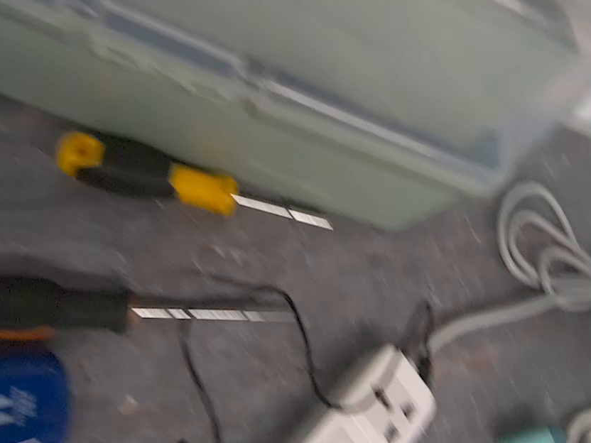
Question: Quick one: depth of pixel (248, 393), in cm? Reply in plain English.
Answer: I'd estimate 30.2 centimetres.

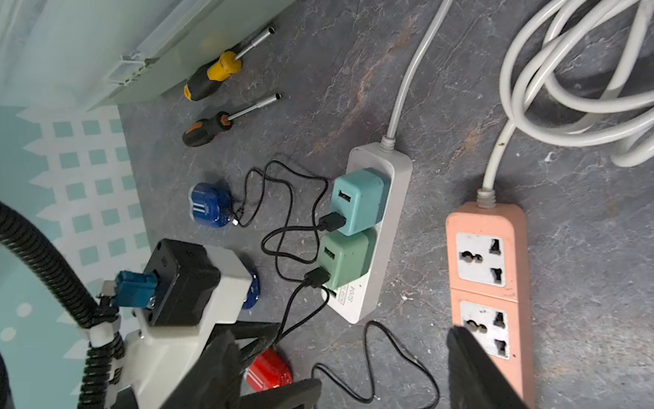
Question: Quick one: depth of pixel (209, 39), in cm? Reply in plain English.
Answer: I'd estimate 40.4 centimetres.

